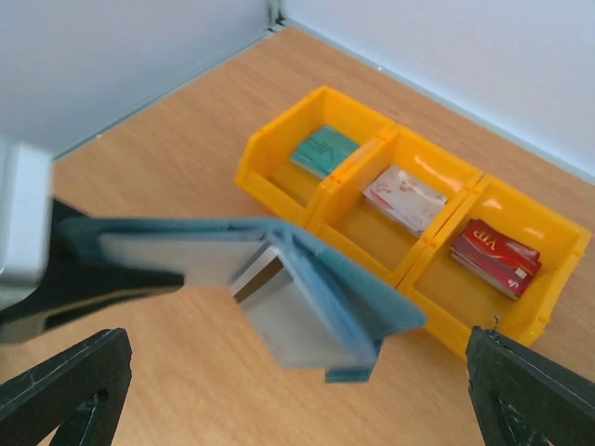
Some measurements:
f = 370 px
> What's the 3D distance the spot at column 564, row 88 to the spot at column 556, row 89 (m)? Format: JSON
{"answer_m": 0.010}
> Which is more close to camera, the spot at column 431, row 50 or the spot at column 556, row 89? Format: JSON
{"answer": "spot at column 556, row 89"}
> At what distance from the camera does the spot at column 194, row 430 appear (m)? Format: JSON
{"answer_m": 0.348}
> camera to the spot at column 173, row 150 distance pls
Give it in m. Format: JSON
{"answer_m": 0.546}
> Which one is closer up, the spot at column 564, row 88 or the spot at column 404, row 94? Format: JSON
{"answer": "spot at column 564, row 88"}
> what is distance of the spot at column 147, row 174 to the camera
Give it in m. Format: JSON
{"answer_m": 0.521}
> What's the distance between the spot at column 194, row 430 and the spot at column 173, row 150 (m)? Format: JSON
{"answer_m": 0.374}
